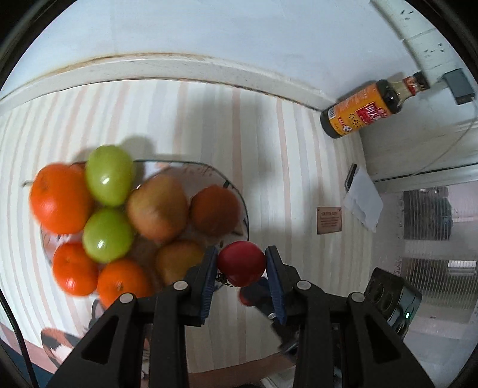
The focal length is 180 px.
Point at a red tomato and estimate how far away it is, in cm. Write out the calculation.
Pixel: (241, 263)
Edge pixels: (237, 240), (245, 286)
Size in pixels = sqrt((245 - 237)^2 + (286 - 240)^2) = 47 px
True size: about 3.1 cm
Depth = focal length * true size / size in pixels = 180 * 3.1 / 47 = 11.9 cm
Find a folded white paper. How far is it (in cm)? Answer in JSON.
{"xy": [362, 203], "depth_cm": 34.1}
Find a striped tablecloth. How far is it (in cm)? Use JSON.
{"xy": [269, 166], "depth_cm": 27.5}
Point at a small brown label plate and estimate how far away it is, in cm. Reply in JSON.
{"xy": [328, 220], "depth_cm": 31.6}
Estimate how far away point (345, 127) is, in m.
0.292
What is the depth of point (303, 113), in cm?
31.5
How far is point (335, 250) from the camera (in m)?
0.320
